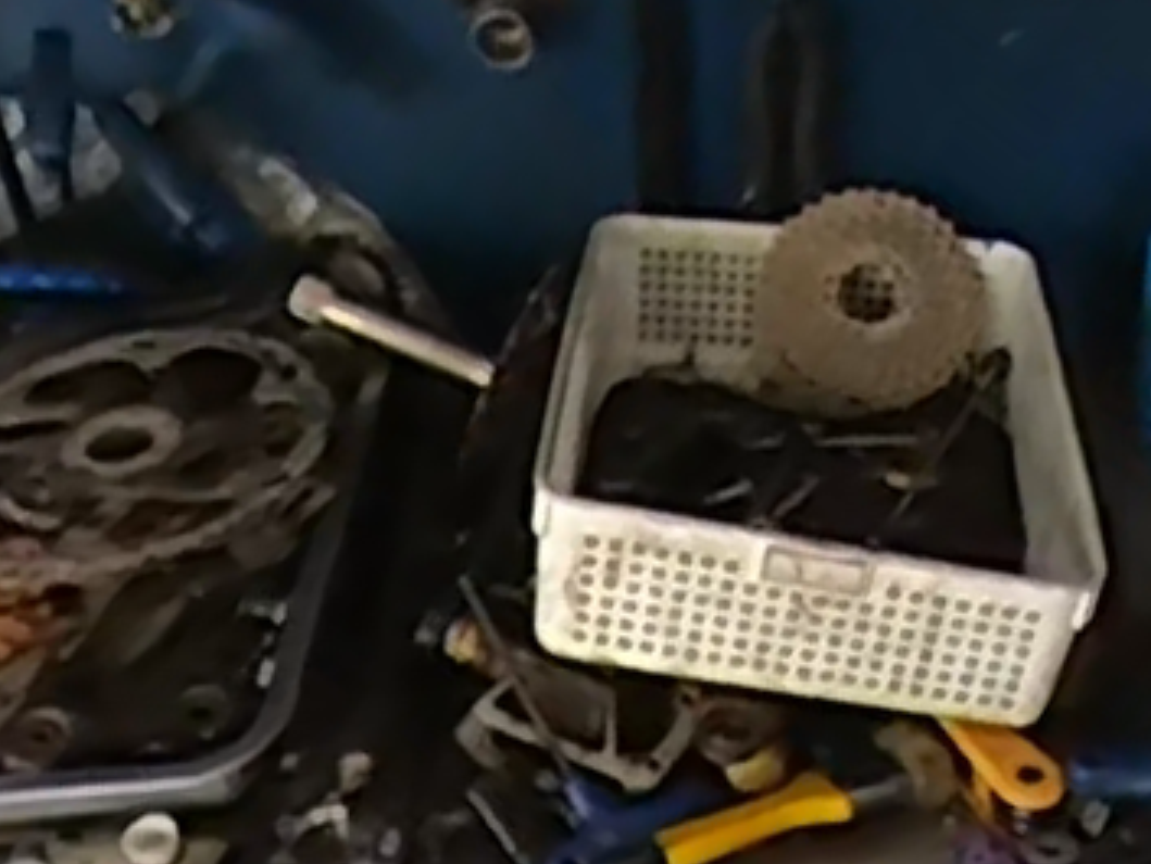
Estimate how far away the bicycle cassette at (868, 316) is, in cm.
106.8
